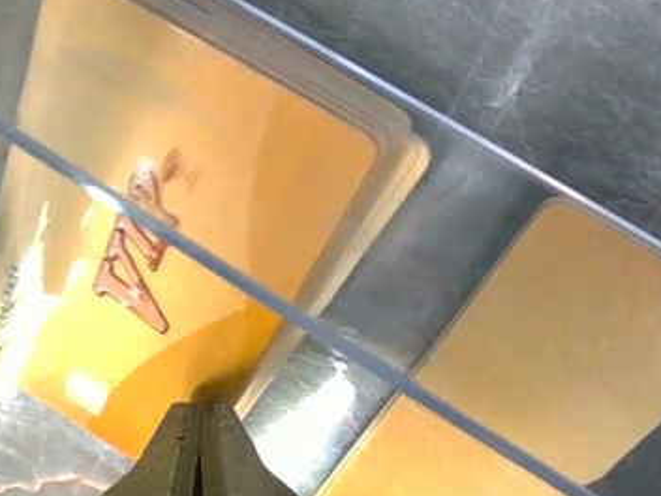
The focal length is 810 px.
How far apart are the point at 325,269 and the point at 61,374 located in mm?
59

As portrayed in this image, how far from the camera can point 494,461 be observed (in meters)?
0.148

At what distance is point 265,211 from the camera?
0.129m

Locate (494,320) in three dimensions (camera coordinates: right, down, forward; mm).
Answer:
(26, 12, 137)

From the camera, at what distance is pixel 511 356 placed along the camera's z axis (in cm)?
13.8

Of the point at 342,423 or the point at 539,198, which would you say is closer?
the point at 539,198

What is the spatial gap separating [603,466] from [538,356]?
24 mm

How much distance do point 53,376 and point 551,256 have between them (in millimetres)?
94

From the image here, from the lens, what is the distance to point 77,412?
0.155 metres

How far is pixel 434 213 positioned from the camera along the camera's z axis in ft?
0.434

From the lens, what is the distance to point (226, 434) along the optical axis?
0.118 metres

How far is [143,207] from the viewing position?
4.98 inches

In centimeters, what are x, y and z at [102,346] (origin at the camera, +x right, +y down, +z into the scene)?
(-4.3, 1.8, 14.7)

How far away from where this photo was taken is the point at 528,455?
14.5cm

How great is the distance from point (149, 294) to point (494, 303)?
0.058m

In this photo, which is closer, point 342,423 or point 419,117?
point 419,117

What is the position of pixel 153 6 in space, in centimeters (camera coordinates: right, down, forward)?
(-2.7, -3.7, 12.4)

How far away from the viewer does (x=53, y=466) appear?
19.8 centimetres

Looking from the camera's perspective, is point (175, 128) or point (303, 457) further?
point (303, 457)

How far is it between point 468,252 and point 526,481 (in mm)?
45

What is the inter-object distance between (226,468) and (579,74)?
0.073 m
